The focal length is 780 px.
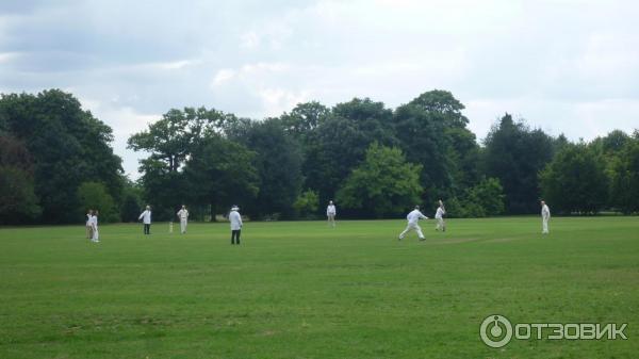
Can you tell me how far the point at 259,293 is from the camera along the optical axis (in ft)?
54.2

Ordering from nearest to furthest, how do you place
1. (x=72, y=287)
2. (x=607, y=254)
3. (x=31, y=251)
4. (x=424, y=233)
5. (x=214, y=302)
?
(x=214, y=302) → (x=72, y=287) → (x=607, y=254) → (x=31, y=251) → (x=424, y=233)

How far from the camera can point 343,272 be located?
20812 mm

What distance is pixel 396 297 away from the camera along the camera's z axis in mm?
15461

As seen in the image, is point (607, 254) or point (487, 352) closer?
point (487, 352)

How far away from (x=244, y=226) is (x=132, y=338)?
193 feet

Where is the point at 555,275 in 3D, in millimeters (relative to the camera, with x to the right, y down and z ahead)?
(5767, 2343, 19062)

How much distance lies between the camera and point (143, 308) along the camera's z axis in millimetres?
14727

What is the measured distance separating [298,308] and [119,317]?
10.4 feet

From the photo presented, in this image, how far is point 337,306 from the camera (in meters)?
14.5

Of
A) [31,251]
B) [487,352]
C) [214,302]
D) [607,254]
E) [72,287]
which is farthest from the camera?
[31,251]

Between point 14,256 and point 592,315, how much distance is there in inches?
943

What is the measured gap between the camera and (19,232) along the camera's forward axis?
2378 inches

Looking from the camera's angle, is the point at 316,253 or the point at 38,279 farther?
the point at 316,253

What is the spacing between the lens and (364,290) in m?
16.7

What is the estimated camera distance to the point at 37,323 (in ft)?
43.5

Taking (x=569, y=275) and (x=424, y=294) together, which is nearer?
(x=424, y=294)

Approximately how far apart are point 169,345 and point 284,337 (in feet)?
5.56

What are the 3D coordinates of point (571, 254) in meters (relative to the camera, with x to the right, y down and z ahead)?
(8.38, 2.48, 25.94)

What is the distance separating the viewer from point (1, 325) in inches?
517

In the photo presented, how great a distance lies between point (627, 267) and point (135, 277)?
512 inches

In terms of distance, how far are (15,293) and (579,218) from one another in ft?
223

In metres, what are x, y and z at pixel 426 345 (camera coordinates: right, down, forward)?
(1.49, 2.32, 10.89)
